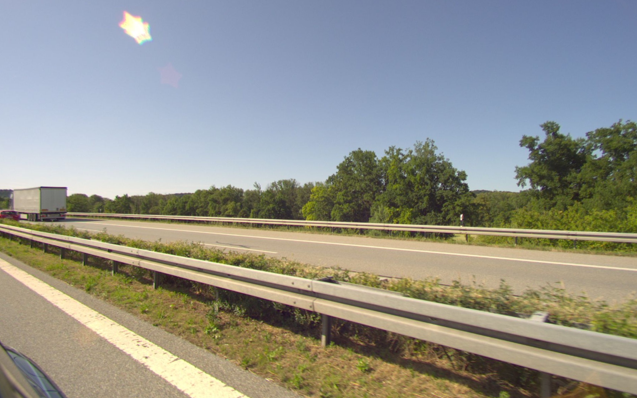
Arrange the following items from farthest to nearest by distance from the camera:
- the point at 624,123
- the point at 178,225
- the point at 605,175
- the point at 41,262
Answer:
the point at 624,123 > the point at 605,175 > the point at 178,225 > the point at 41,262

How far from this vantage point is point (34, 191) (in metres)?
42.2

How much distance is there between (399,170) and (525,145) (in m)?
28.6

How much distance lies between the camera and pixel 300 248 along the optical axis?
14.7m

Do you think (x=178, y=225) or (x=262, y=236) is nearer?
(x=262, y=236)

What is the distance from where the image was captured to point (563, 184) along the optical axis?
53.0m

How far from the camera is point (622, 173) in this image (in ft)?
140

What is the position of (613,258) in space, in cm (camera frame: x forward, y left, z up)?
(1100, -915, -180)

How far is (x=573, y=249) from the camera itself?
12831 millimetres

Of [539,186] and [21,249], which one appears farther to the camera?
[539,186]

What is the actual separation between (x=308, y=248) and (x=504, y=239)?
10.1 meters

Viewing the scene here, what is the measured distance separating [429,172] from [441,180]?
3.74 meters

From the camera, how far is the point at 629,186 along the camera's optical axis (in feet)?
125

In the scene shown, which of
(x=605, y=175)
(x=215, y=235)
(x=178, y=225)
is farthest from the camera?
(x=605, y=175)

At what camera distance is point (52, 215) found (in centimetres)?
3921

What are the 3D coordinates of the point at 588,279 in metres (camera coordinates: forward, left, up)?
(8.15, -6.20, -1.79)

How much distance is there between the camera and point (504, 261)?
10990 millimetres

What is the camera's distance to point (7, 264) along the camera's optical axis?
9.23 meters

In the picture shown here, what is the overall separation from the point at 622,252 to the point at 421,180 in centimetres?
6454

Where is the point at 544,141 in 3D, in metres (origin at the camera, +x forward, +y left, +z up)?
(54.81, -34.82, 8.62)

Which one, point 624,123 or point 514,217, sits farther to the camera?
point 624,123

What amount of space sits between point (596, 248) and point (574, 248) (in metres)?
2.99

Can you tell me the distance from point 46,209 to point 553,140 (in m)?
67.1
